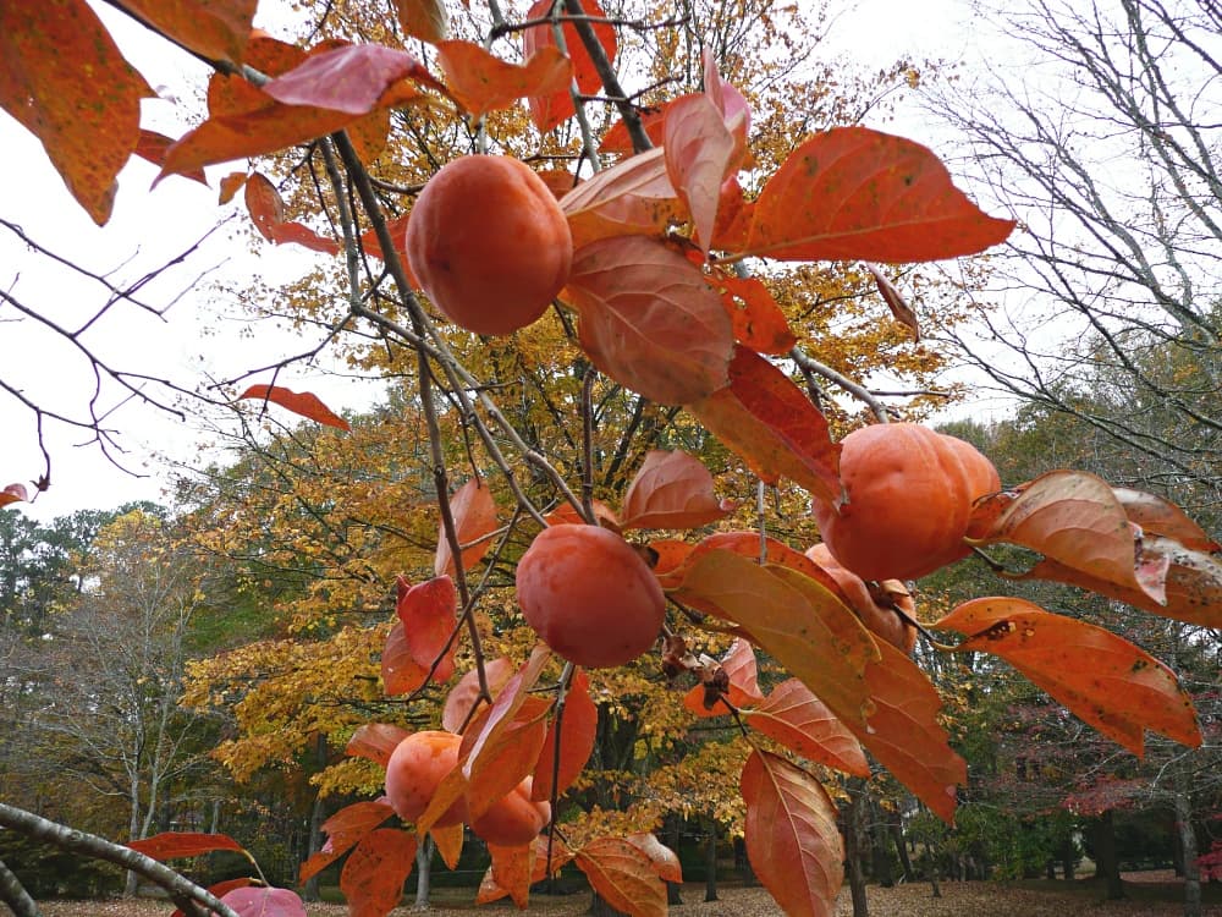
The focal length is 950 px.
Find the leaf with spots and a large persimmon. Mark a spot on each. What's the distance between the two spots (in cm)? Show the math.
Leaf with spots: at (1080, 669), depth ≈ 42.7 cm
Large persimmon: at (903, 501), depth ≈ 39.4 cm
Gap in the image plane ≈ 11.8 cm
Depth gap = 42.7 - 39.4 = 3.3 cm
Distance = √(gap in the image plane² + depth gap²) = √(11.8² + 3.3²) = 12.3 cm
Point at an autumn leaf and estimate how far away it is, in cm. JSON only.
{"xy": [867, 204], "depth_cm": 34.8}
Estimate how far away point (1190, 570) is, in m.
0.38
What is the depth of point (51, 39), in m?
0.31
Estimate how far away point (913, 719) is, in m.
0.45
